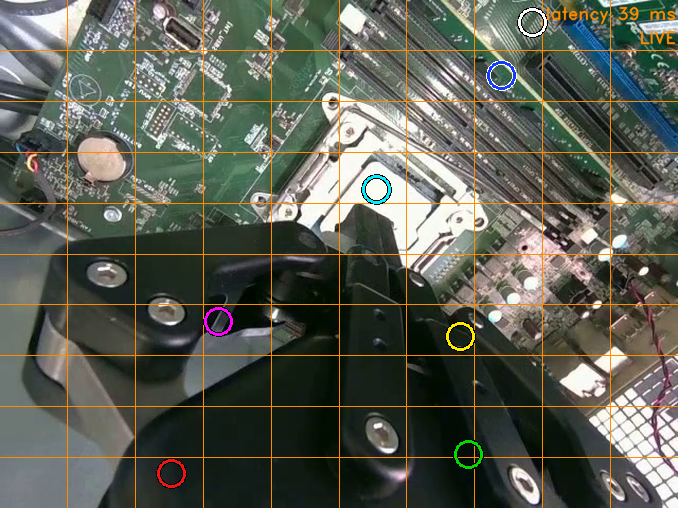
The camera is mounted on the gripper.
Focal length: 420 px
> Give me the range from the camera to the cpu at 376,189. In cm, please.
19.6cm
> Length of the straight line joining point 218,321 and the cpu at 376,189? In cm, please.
11.8cm
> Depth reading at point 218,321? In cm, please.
9.7cm
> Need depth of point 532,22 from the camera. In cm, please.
17.6cm
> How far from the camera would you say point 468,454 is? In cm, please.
6.9cm
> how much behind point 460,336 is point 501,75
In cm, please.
6.3cm
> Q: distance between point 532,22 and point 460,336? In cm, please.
15.0cm
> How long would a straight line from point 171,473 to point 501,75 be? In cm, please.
17.1cm
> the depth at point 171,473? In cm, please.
5.2cm
